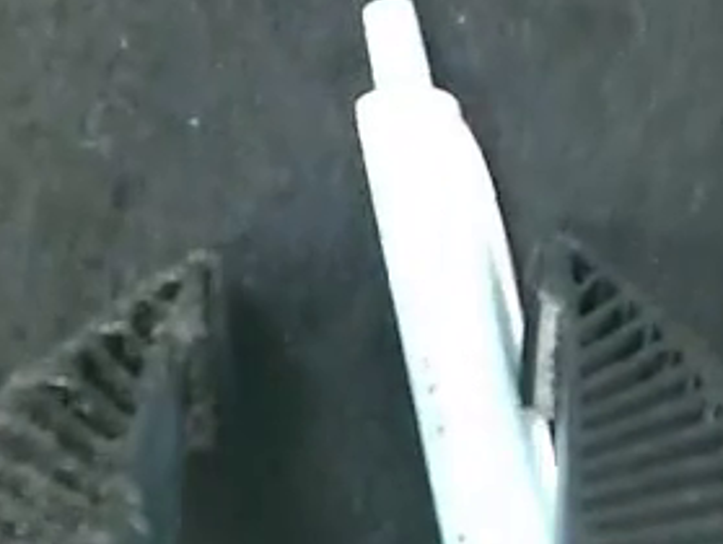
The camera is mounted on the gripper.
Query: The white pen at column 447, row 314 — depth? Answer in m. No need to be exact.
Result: approx. 0.13 metres
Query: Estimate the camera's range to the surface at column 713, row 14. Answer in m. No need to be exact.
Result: approx. 0.13 metres
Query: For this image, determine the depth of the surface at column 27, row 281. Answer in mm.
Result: approx. 127 millimetres
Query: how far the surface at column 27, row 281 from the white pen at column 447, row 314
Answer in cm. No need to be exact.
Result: approx. 5 centimetres
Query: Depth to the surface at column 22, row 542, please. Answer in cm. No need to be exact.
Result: approx. 9 centimetres
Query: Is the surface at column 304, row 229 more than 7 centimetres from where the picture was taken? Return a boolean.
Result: true
